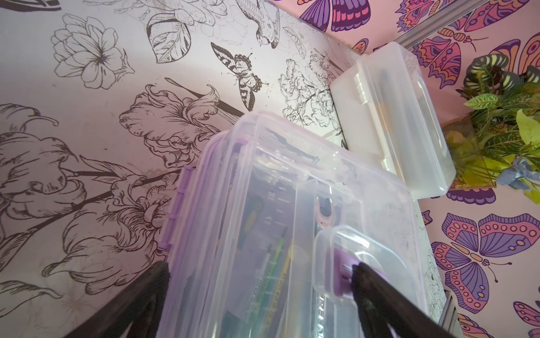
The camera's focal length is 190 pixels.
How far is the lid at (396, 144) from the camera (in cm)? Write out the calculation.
Actual span ≈ 25.3 cm
Edges: (365, 55), (415, 198)
Apparent span = √((415 − 365)² + (198 − 55)²) = 151 px
Distance from the camera = focal length × actual span / apparent span = 190 × 25.3 / 151 = 31.8 cm
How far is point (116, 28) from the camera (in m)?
0.184
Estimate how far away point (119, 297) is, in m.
0.065
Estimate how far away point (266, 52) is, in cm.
31.0
